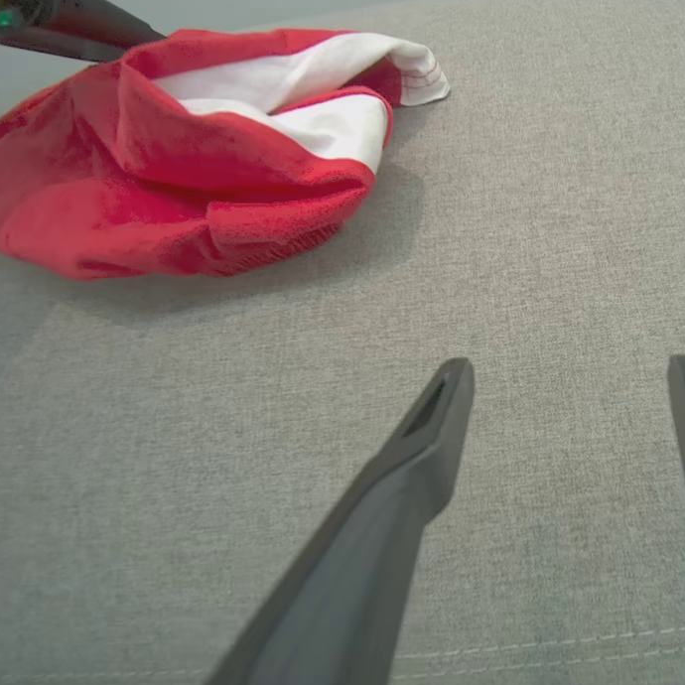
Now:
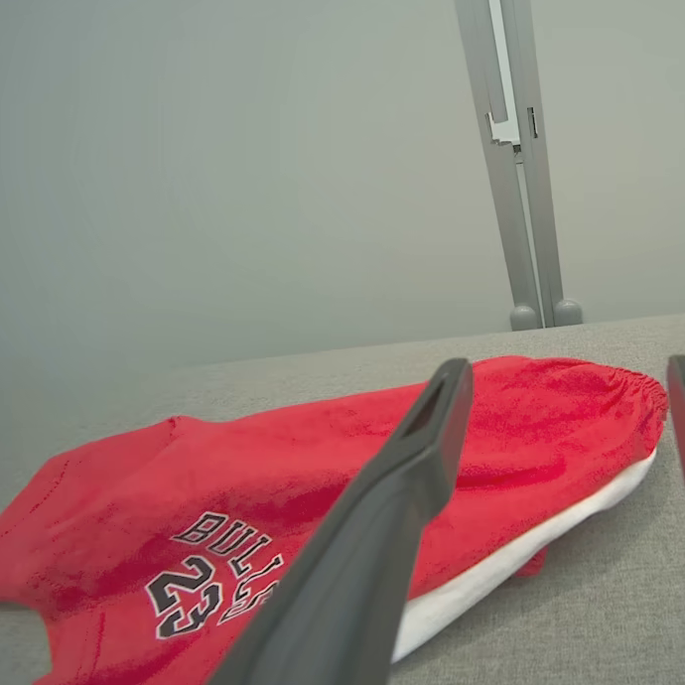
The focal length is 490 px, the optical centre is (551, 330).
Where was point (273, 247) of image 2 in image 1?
out of view
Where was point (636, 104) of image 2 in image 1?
out of view
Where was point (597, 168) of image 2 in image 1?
out of view
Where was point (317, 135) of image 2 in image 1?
out of view
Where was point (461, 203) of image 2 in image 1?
out of view
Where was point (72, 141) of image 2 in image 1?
out of view
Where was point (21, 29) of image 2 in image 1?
out of view
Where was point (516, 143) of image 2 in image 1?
out of view
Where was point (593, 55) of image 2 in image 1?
out of view
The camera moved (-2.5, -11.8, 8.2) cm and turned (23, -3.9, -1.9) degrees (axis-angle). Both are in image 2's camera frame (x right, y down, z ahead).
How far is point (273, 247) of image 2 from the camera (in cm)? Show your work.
Match in image 1: out of view, so can't triangulate
Depth by eye ≈ 67.5 cm
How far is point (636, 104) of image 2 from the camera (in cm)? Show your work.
Match in image 1: out of view, so can't triangulate
Depth by eye ≈ 59.1 cm
